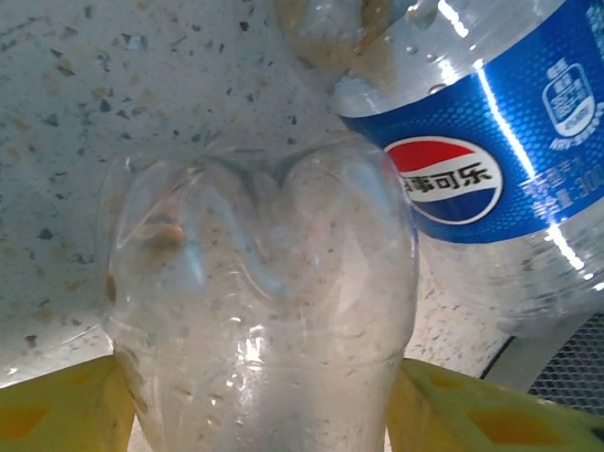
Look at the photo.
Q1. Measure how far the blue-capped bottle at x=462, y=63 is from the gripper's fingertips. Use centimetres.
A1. 7.6 cm in a straight line.

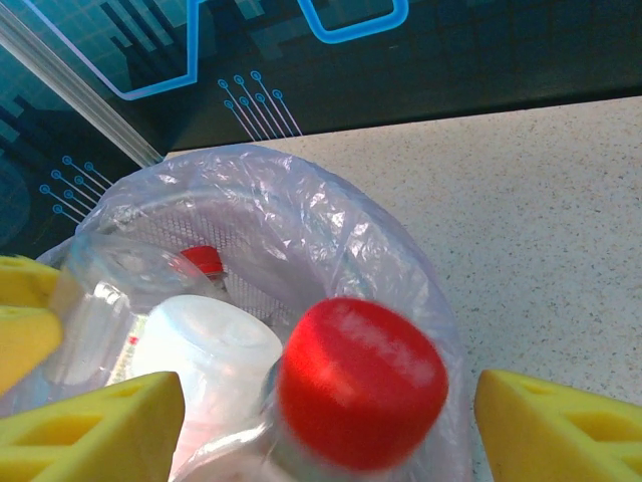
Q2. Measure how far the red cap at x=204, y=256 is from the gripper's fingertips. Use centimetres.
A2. 14.8 cm in a straight line.

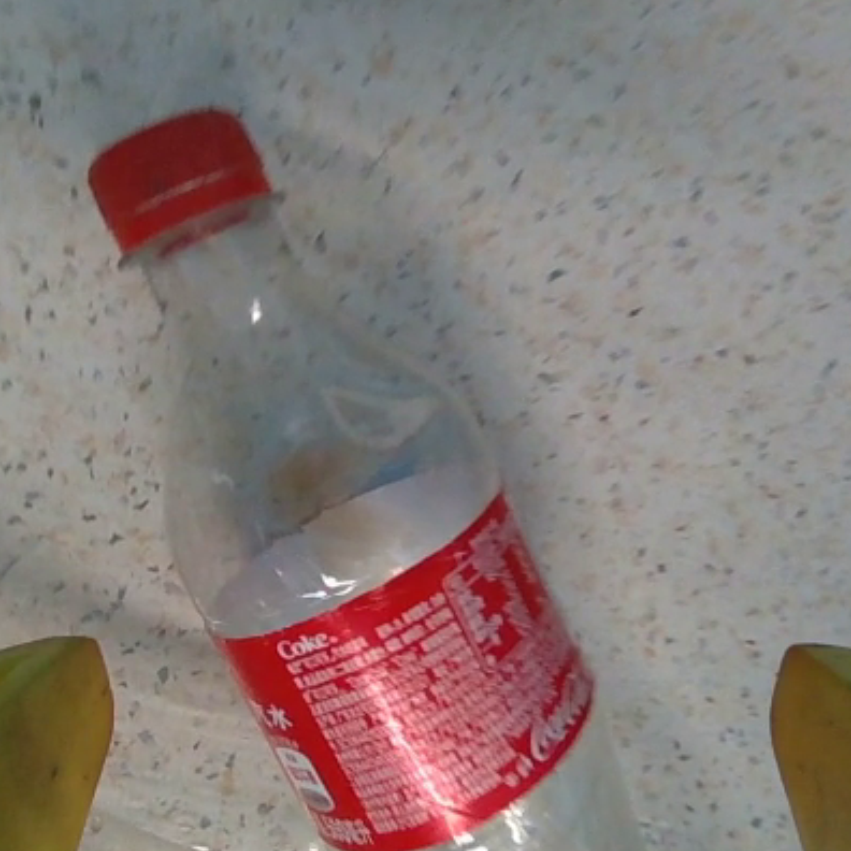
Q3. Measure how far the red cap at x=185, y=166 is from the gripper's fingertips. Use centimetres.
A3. 9.4 cm in a straight line.

